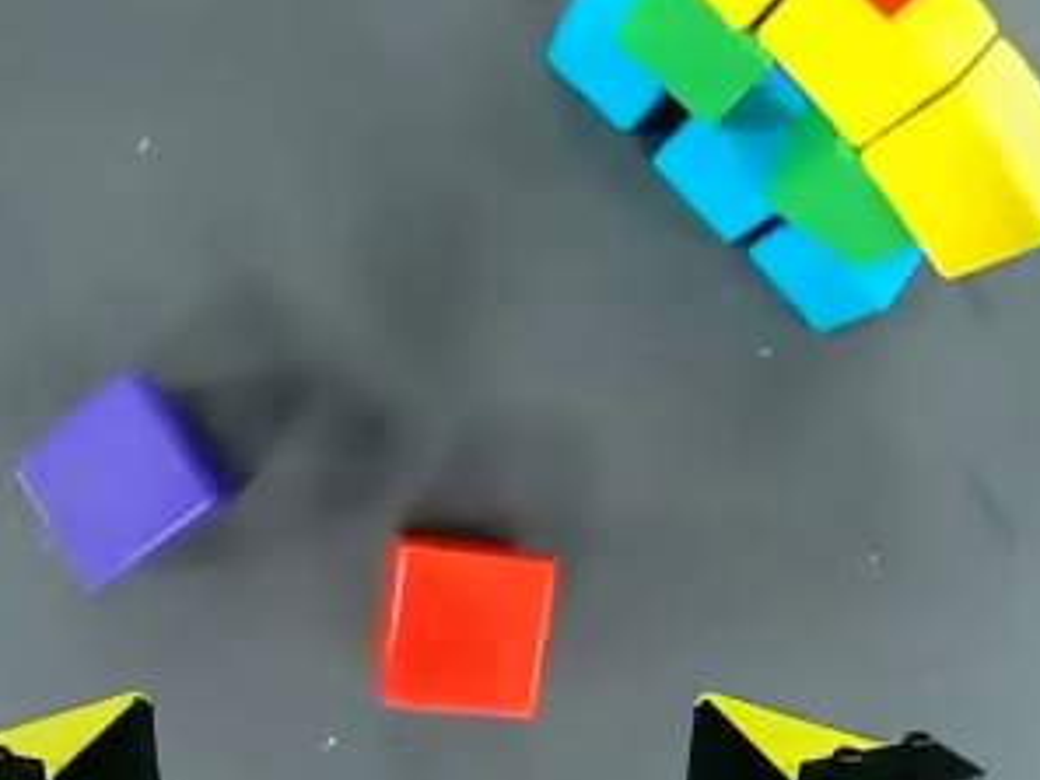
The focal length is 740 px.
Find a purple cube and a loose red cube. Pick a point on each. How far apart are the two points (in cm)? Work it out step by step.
Purple cube: at (120, 477), depth ≈ 12.4 cm
Loose red cube: at (467, 624), depth ≈ 13.1 cm
Gap across the image ≈ 6.8 cm
Depth gap = 13.1 − 12.4 = 0.7 cm
Straight-line distance = √(gap across the image² + depth gap²) = √(6.8² + 0.7²) = 6.8 cm
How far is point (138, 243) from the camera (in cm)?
15.7
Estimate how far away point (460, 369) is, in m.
0.17
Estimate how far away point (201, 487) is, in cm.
12.6
